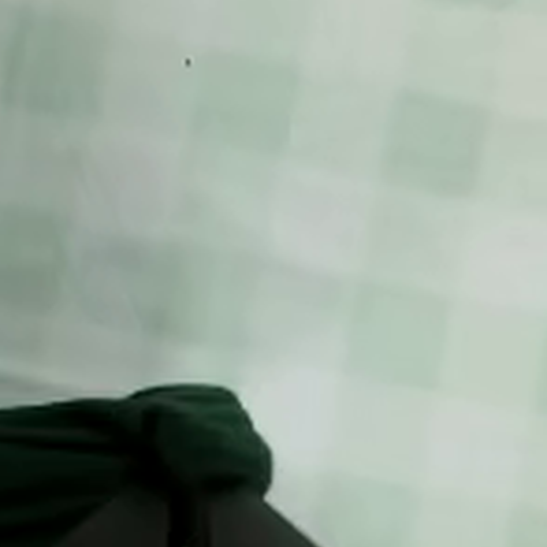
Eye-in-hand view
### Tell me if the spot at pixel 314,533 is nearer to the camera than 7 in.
no

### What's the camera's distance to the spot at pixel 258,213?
around 35.3 cm

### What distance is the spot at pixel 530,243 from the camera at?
around 36.9 cm

